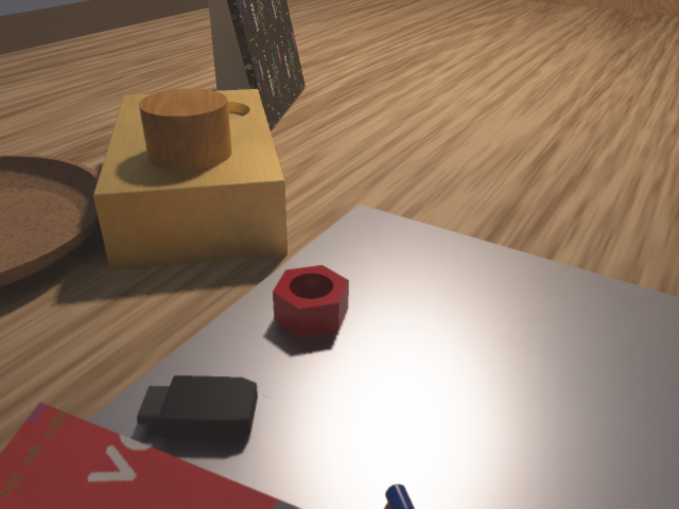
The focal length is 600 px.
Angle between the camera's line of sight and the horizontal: 33 degrees
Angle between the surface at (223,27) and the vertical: 0 degrees
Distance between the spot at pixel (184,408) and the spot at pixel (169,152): 15 cm
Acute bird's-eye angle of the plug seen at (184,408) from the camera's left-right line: 1 degree
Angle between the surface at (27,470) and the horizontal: 18 degrees
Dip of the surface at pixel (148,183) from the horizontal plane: 0 degrees
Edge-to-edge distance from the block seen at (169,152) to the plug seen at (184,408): 10 cm
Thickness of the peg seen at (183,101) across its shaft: 5 cm
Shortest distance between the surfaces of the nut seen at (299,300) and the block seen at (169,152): 4 cm
